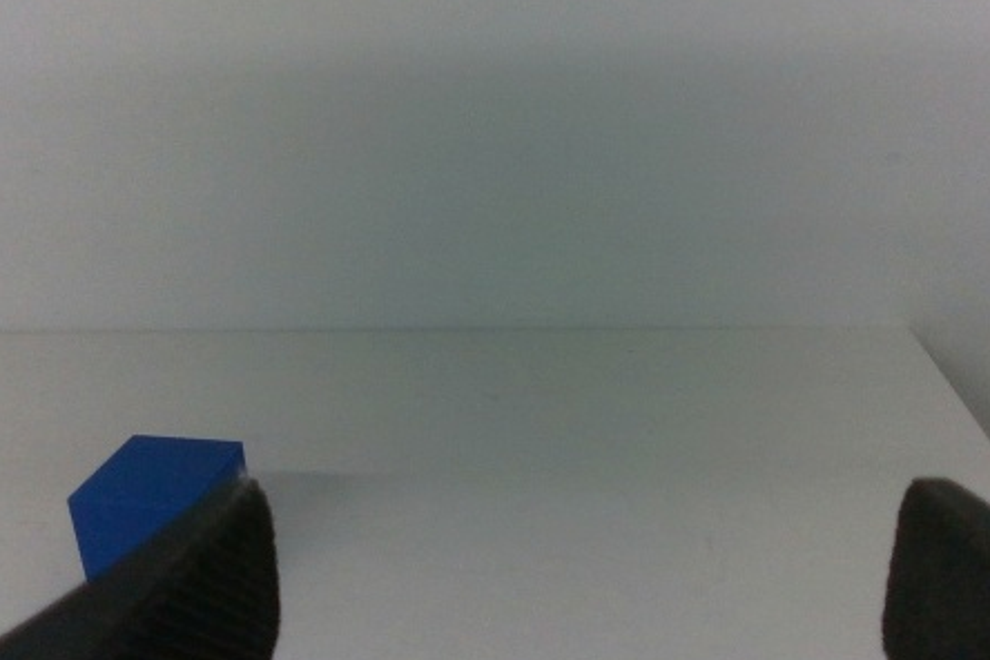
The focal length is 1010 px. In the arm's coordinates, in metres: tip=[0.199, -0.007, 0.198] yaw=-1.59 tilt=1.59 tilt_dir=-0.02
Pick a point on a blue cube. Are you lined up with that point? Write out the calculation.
Blue cube: at (161, 473)
Spot straight below the gripper: below the picture
Error right in the picture ≈ -0.161 m
Error up in the picture ≈ 0.259 m
Picture right, in the arm's axes = (cos(yaw), sin(yaw)) = (cos(-1.59), sin(-1.59)) = (-0.019, -1.000)
Picture up, in the arm's axes = (-sin(yaw), cos(yaw)) = (1.000, -0.019)
Move = error right × picture right + error up × picture up = -0.161 × (-0.019, -1.000) + 0.259 × (1.000, -0.019) = (0.262, 0.156) m
Target = tip + move = (0.199, -0.007) + (0.262, 0.156) = (0.461, 0.149) m
Length of the move = √(0.262² + 0.156²) = 0.305 m
Lined up (within 0.02 m)? 0.305 ≥ 0.02, so no
